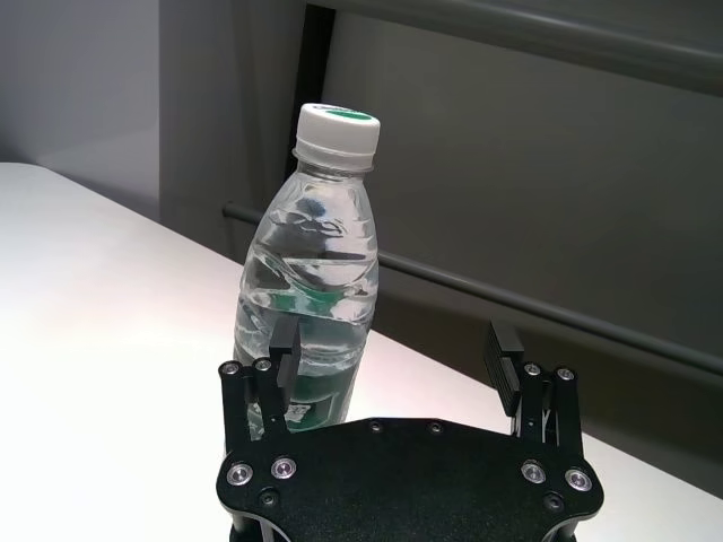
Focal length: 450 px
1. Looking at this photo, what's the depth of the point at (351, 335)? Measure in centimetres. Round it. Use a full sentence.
From where the picture was taken, the point at (351, 335) is about 18 cm away.
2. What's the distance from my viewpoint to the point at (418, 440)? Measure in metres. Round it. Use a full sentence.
The camera sees the point at (418, 440) at a depth of 0.11 m.
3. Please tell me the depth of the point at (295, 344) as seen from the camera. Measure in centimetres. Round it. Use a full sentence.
From where the picture was taken, the point at (295, 344) is about 16 cm away.
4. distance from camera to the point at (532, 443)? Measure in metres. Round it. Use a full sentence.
The range from the camera to the point at (532, 443) is 0.11 m.
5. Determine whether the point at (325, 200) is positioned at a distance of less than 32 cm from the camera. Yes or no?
Yes.
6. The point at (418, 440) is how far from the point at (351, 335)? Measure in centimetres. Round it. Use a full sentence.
The distance separating the point at (351, 335) and the point at (418, 440) is roughly 8 cm.
